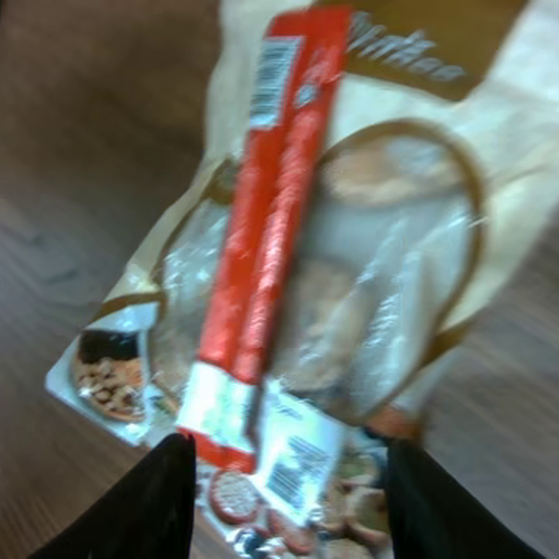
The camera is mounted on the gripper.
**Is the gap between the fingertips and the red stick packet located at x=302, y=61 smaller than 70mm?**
No.

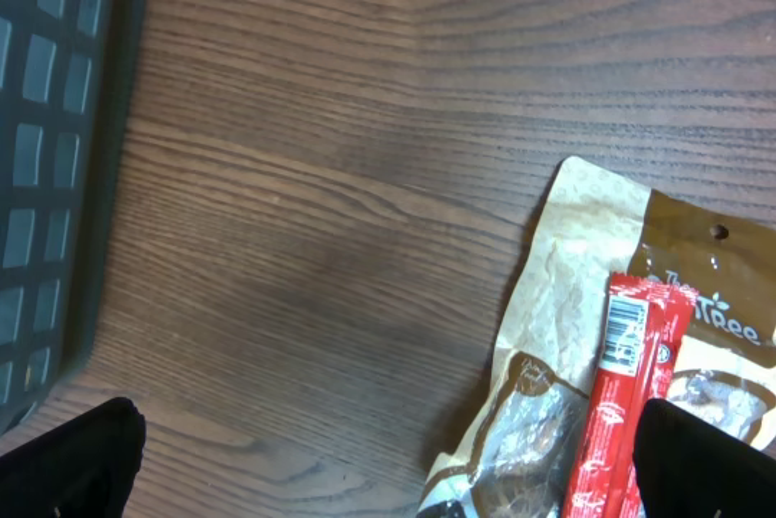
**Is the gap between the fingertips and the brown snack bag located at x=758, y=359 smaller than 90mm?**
No.

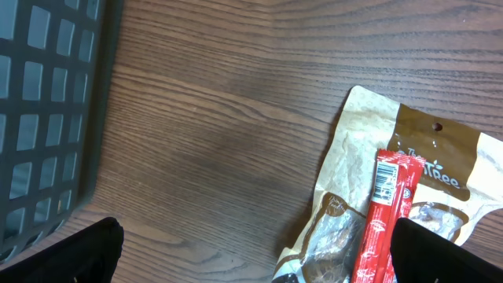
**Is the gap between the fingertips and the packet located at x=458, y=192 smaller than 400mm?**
Yes.

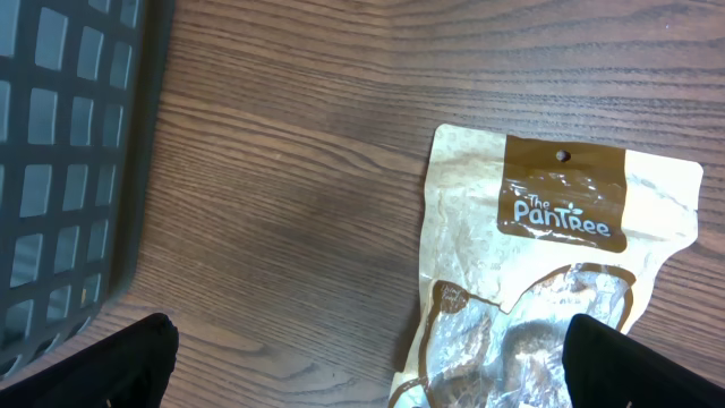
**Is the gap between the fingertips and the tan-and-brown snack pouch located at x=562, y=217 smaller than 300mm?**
Yes.

